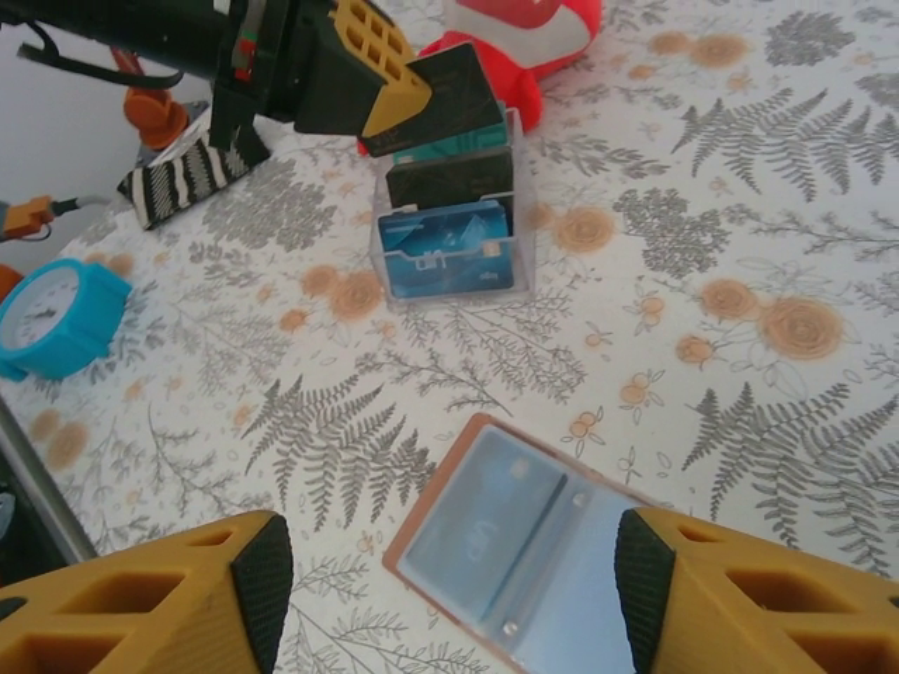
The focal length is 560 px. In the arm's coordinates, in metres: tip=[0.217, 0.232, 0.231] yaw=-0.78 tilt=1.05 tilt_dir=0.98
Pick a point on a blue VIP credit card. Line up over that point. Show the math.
Blue VIP credit card: at (454, 249)
Where the gripper would land: (591, 628)
Gap right in the picture: about -0.057 m
Gap up in the picture: about 0.224 m
Picture right, in the arm's axes = (cos(yaw), sin(yaw)) = (cos(-0.78), sin(-0.78)) = (0.711, -0.703)
Picture up, in the arm's axes = (-sin(yaw), cos(yaw)) = (0.703, 0.711)
Move = gap right * picture right + gap up * picture up = -0.057 * (0.711, -0.703) + 0.224 * (0.703, 0.711) = (0.117, 0.199) m
New position = tip + move = (0.217, 0.232) + (0.117, 0.199) = (0.334, 0.431) m
Length of the move = sqrt(0.117^2 + 0.199^2) = 0.231 m
Lined up already (within 0.02 m)? 0.231 >= 0.02, so no
